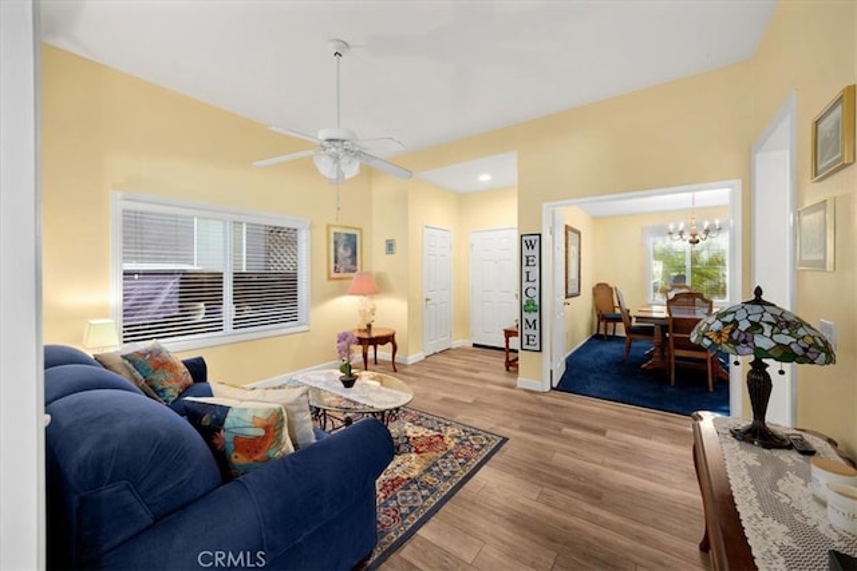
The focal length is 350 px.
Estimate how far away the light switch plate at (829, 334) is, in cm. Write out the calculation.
Opposite edges: (818, 321), (836, 346)
Real size ≈ 12.5 cm
Apparent size = √((836 - 818)² + (346 - 321)²) = 31 px
Depth = focal length × real size / apparent size = 350 × 12.5 / 31 = 141.1 cm
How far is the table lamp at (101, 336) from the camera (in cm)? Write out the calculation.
Opposite edges: (83, 337), (119, 337)
Real size ≈ 26.5 cm
Apparent size = 119 - 83 = 36 px
Depth = focal length × real size / apparent size = 350 × 26.5 / 36 = 257.6 cm
